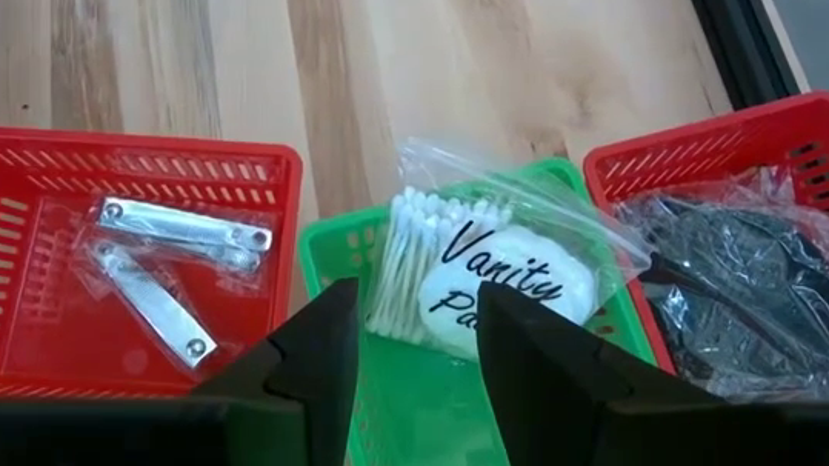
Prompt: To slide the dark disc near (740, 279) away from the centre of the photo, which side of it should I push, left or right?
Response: Left

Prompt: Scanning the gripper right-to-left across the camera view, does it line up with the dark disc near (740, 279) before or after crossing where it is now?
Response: Before

